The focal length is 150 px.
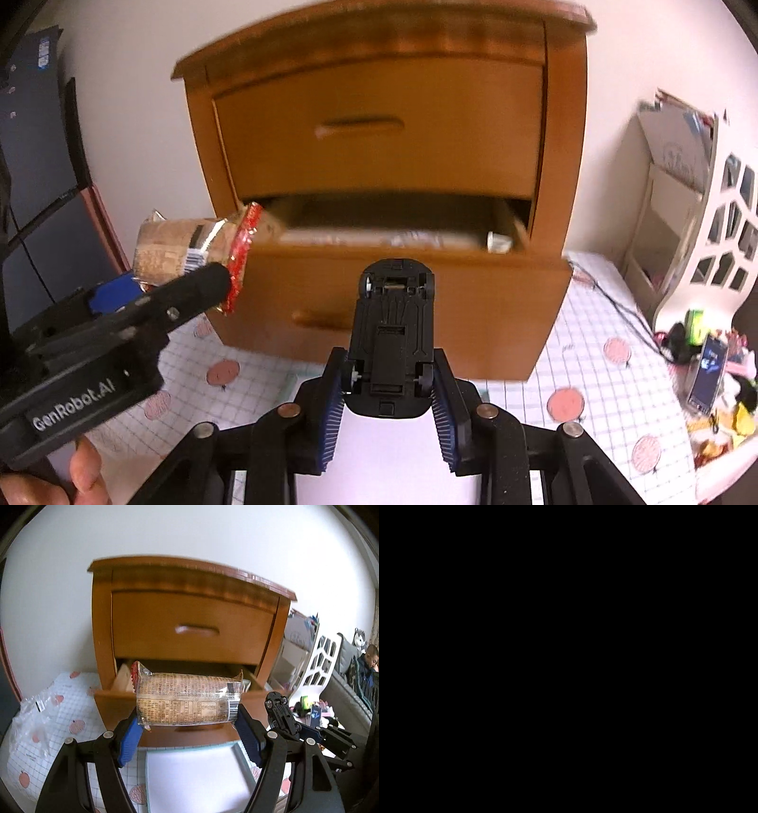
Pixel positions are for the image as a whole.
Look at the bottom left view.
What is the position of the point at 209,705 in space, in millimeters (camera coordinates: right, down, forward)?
(16, 29, 106)

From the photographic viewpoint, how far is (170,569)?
233mm

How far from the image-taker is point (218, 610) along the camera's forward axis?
300mm

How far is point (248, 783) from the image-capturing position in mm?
308

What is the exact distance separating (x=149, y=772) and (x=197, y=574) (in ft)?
1.69

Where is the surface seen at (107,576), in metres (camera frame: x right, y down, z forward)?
(-0.159, -0.176, 0.212)

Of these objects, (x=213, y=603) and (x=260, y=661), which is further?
(x=260, y=661)

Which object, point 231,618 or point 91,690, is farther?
point 91,690

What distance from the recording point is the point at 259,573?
56.9 centimetres

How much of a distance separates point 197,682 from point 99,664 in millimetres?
289

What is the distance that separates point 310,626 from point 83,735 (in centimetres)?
110.1

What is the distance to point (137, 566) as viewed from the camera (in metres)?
0.22

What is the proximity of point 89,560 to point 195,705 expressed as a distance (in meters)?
0.75

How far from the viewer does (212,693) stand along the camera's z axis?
108mm

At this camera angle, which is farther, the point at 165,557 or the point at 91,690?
the point at 91,690

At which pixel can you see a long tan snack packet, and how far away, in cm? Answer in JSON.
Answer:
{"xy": [187, 701], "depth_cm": 10.5}

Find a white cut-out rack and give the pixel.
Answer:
[324, 659]

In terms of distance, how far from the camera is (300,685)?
667 mm

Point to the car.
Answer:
(280, 711)

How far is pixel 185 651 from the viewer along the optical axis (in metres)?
0.34

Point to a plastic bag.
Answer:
[30,718]
